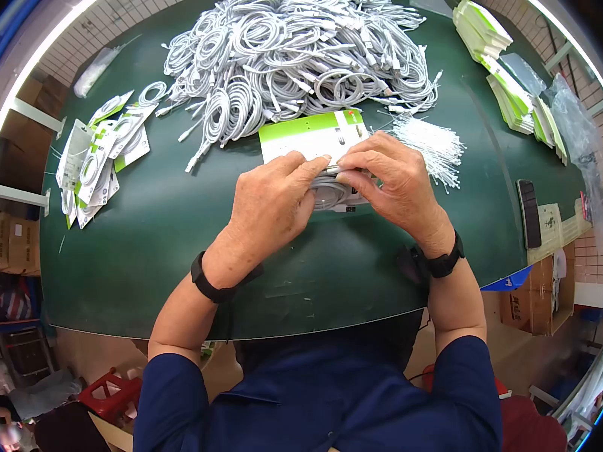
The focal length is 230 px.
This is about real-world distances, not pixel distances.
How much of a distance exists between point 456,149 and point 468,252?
0.201 m

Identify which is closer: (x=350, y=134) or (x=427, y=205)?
(x=427, y=205)

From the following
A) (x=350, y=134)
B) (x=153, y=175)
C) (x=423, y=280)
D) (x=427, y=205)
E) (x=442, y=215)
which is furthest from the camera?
(x=153, y=175)

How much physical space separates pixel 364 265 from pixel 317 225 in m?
0.104

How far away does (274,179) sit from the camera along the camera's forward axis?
231mm

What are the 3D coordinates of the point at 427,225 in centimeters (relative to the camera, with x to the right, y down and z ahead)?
(14.5, -0.2, 24.3)

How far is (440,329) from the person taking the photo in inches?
12.42

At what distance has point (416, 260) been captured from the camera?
0.961 feet

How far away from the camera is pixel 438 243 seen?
253 millimetres

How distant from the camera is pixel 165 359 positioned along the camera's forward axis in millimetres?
240

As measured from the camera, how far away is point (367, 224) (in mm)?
392

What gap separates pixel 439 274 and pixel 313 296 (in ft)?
0.652

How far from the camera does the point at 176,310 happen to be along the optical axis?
0.271m

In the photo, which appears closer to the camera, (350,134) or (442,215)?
(442,215)

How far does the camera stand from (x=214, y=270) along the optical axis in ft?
0.847

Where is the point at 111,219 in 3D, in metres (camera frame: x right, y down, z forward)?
(-0.424, -0.020, 0.395)

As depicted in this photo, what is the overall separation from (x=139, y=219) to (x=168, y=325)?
247 mm

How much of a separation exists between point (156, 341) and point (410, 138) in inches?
21.91

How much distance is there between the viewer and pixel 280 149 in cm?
36.7

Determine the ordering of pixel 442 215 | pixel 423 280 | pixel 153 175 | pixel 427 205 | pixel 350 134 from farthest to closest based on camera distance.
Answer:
pixel 153 175
pixel 350 134
pixel 423 280
pixel 442 215
pixel 427 205

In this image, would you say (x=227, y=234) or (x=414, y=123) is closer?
(x=227, y=234)

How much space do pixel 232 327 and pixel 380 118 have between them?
48.6cm

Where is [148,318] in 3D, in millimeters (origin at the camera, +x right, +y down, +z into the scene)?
(-310, 186, 371)
